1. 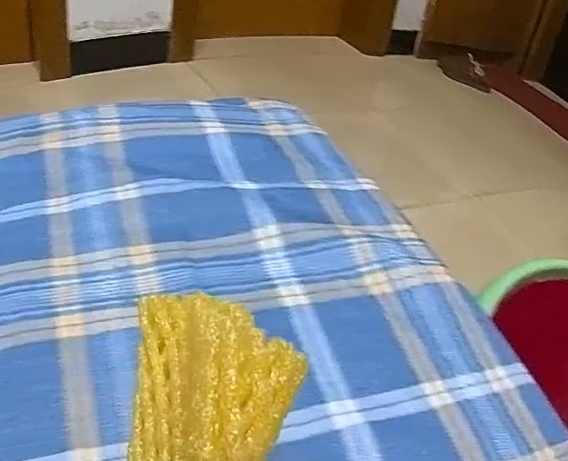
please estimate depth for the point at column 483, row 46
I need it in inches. 98.4 inches.
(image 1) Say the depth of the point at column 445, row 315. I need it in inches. 10.2 inches.
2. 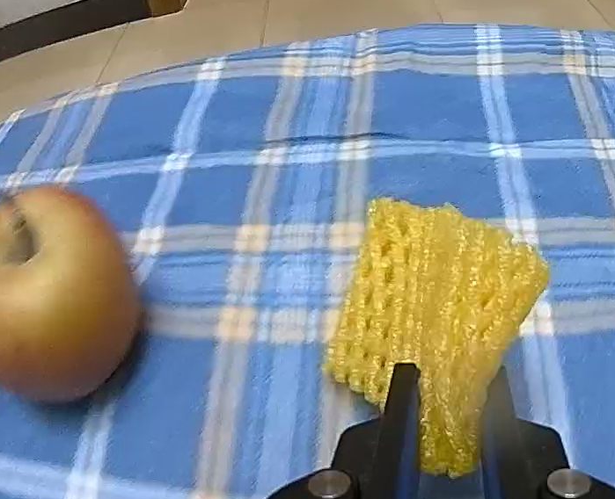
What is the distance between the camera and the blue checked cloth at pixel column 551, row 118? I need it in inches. 9.0 inches.
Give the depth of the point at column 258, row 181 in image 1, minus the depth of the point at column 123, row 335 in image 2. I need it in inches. 6.0 inches.
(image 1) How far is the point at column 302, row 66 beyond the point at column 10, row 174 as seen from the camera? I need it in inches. 66.7 inches.
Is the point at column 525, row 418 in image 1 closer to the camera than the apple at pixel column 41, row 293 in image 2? No.
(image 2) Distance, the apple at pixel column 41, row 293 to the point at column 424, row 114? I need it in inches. 7.1 inches.
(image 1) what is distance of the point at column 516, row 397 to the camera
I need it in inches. 9.0 inches.
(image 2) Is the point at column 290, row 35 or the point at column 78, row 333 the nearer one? The point at column 78, row 333.
